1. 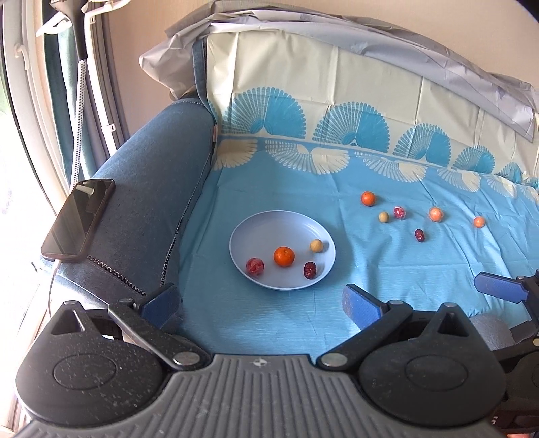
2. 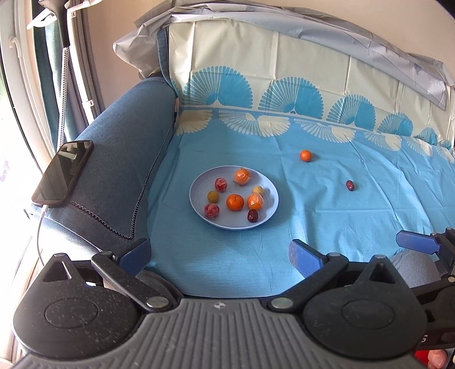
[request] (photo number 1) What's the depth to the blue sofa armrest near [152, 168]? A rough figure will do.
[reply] 426 millimetres
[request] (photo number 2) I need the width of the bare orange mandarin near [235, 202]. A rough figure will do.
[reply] 40 millimetres
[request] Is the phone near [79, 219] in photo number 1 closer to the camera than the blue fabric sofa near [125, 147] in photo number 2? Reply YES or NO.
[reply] YES
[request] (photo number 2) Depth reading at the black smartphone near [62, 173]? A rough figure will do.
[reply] 286 millimetres
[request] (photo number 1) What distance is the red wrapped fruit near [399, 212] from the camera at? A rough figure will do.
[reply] 559 millimetres
